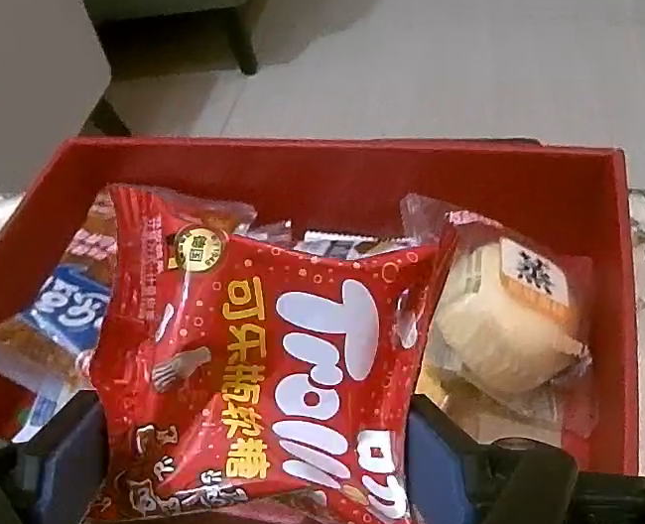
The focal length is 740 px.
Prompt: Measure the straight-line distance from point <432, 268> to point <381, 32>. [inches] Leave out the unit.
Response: 37.4

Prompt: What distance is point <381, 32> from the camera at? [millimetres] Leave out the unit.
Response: 1034

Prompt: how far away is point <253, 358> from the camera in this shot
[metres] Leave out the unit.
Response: 0.139

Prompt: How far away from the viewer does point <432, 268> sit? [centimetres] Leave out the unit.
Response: 14.7

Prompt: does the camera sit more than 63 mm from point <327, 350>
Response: yes

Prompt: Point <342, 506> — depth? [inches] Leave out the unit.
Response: 5.1

